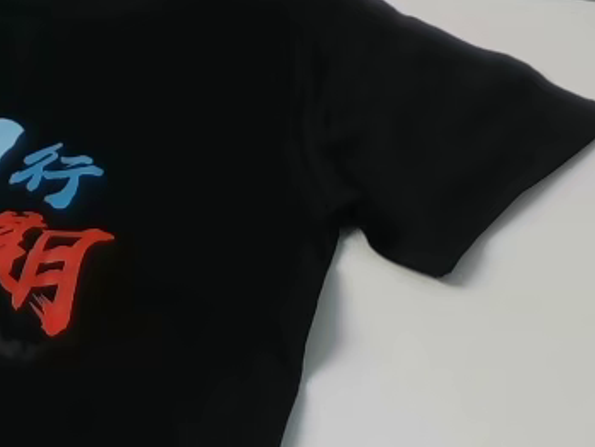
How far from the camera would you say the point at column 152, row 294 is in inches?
The camera is 18.7 inches from the point at column 152, row 294.

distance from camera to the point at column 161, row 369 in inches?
Somewhere near 17.7 inches.

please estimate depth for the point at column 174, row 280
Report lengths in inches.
19.0 inches from the camera.

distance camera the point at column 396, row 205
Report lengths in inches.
The depth is 20.6 inches.

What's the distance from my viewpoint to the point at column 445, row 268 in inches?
Looks like 19.6 inches.

